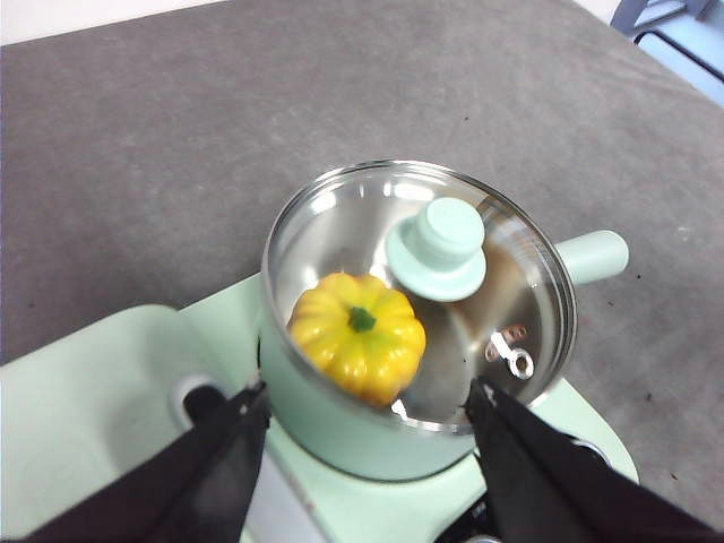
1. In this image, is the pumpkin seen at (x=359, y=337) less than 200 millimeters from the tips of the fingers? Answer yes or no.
Yes.
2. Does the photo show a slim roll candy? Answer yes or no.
No.
